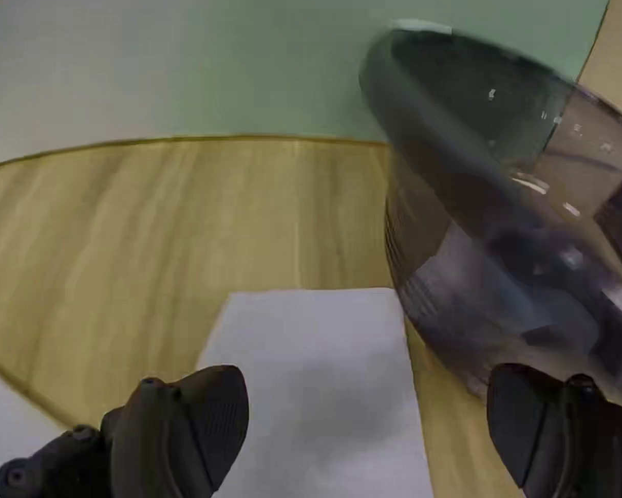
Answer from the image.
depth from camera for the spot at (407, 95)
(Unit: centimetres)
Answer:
7.8 centimetres.
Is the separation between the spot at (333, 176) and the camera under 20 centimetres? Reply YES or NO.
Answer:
NO.
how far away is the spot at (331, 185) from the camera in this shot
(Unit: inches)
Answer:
10.9 inches.
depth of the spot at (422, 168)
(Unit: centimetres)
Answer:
7.0 centimetres.
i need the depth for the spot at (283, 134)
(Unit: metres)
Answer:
0.318 metres.
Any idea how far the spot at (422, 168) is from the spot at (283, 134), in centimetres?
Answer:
27.7 centimetres.
